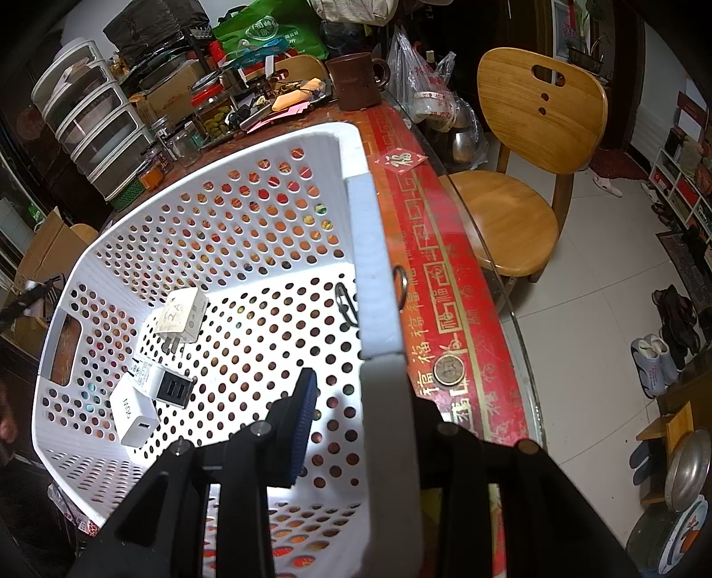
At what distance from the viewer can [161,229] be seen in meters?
0.205

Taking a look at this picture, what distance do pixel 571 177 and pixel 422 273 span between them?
0.775 meters

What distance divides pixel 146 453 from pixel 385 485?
29.7 cm

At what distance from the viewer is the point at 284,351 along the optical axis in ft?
0.733

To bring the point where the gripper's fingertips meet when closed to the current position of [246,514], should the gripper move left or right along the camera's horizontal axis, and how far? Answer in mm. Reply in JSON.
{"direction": "left", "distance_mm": 26}

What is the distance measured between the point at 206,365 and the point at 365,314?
221 millimetres

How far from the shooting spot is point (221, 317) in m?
0.250

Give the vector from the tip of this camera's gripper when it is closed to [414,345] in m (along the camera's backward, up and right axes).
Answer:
(-0.072, 0.005, 0.046)

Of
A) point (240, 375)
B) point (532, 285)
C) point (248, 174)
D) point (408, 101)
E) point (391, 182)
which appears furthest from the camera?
point (532, 285)

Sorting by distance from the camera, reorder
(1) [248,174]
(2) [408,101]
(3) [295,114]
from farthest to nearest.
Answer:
(2) [408,101]
(3) [295,114]
(1) [248,174]

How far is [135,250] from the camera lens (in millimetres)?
219

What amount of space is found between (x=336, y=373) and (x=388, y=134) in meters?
0.398

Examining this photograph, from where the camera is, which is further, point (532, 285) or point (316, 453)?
point (532, 285)

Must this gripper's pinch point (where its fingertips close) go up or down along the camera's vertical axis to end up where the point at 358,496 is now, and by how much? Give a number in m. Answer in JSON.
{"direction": "down", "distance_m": 0.101}

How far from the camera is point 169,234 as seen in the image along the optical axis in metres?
0.212

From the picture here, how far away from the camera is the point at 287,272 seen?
0.251m

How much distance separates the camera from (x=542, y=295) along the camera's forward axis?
0.941 metres

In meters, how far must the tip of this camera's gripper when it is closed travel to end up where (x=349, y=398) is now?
0.074

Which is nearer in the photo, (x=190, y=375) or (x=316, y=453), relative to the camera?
(x=316, y=453)

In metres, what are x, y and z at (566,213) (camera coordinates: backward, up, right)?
(-0.663, 0.301, 0.714)

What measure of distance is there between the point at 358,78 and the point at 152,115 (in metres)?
0.886

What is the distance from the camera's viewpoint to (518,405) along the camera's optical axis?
0.523 ft

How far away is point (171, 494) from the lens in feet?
0.166

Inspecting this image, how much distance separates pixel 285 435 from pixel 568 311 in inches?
48.23

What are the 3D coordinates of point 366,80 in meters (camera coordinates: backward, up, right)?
(-0.438, 0.476, 0.031)

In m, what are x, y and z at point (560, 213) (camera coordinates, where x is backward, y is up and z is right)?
(-0.670, 0.297, 0.688)

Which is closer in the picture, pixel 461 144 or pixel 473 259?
pixel 473 259
